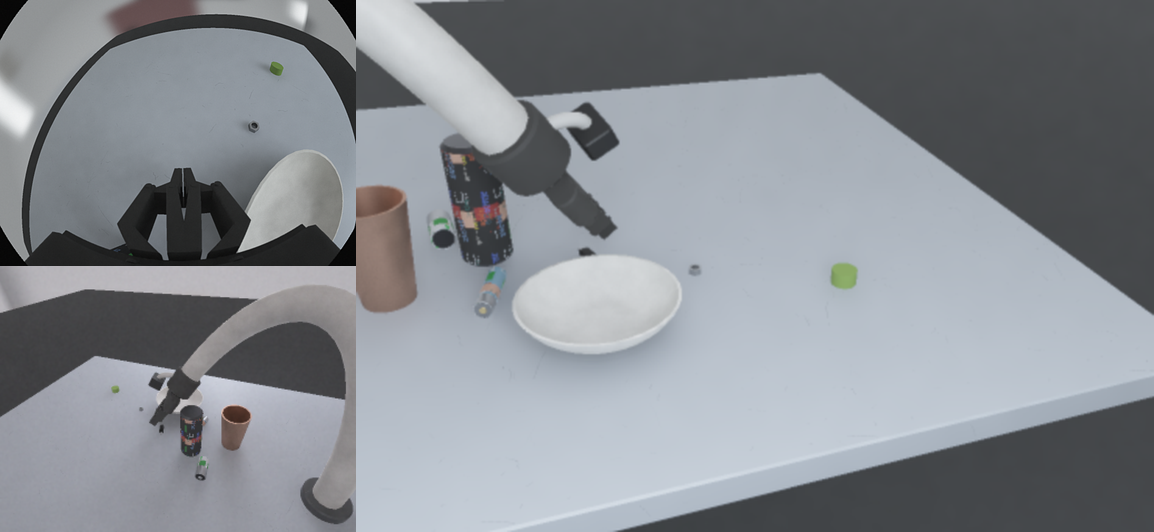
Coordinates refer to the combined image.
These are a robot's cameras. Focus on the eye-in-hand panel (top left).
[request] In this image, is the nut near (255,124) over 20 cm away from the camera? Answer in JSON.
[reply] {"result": false}
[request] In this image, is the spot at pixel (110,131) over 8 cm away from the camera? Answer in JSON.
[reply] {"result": true}
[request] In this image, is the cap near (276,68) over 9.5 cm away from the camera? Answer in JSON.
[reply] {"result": true}
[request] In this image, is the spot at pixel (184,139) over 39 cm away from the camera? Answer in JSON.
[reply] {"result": false}
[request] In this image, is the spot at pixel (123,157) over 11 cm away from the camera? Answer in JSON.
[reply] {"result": true}
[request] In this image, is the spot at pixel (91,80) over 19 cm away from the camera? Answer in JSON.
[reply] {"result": true}
